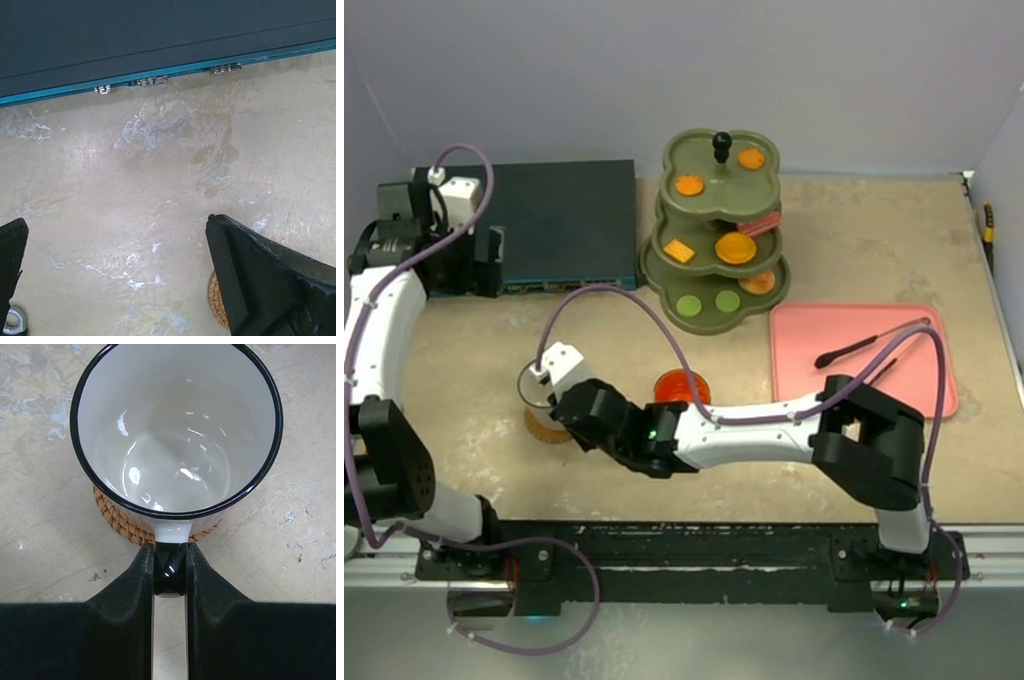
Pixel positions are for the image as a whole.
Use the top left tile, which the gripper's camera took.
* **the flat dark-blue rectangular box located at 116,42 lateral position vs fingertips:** 1.0 cm to the left
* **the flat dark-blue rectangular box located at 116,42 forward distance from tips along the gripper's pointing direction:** 16.7 cm
